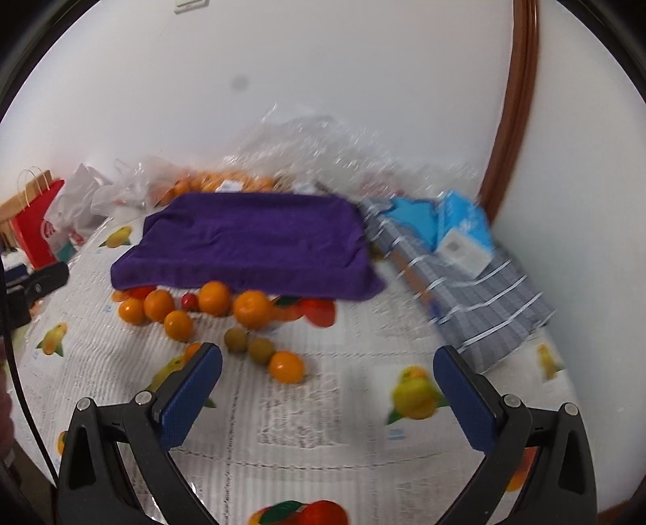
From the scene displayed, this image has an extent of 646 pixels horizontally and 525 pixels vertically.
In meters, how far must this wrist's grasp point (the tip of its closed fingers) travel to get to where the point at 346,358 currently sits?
0.14

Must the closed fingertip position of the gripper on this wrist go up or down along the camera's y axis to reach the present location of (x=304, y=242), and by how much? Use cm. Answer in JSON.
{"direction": "up", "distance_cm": 8.6}

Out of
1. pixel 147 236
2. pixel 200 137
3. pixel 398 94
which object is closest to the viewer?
pixel 147 236

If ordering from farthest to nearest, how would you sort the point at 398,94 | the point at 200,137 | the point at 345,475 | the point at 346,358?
1. the point at 200,137
2. the point at 398,94
3. the point at 346,358
4. the point at 345,475

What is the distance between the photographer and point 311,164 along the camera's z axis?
19.45 inches

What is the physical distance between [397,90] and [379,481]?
0.66m

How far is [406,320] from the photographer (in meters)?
0.30

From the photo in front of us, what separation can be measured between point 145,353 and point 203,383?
0.21 metres

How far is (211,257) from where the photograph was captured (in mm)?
338

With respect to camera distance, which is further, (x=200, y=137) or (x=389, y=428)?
(x=200, y=137)

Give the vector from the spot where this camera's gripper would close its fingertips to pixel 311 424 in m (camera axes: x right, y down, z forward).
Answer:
(-0.015, 0.097, 0.063)

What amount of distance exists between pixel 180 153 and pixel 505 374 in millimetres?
783

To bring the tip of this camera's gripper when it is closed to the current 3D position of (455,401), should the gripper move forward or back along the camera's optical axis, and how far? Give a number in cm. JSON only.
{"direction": "back", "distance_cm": 4.8}

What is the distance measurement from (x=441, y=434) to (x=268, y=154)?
57.5 cm

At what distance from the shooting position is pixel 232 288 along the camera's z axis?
11.51 inches

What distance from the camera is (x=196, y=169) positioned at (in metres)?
0.52

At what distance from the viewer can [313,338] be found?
0.878 feet

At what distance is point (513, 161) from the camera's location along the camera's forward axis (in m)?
0.46

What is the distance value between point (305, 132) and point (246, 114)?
0.488 feet

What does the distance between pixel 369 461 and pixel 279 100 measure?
62.7 cm

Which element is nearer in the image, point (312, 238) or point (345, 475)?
point (345, 475)

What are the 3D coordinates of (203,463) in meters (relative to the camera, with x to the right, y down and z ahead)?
(-0.108, 0.163, 0.148)

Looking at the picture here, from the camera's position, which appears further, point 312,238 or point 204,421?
point 312,238

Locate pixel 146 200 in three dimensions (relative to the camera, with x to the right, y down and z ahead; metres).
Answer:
(-0.356, -0.146, 0.378)

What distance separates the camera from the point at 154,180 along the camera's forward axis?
391 millimetres

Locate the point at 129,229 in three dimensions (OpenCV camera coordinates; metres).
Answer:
(-0.395, -0.091, 0.373)

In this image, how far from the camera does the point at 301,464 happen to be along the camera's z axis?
0.16 metres
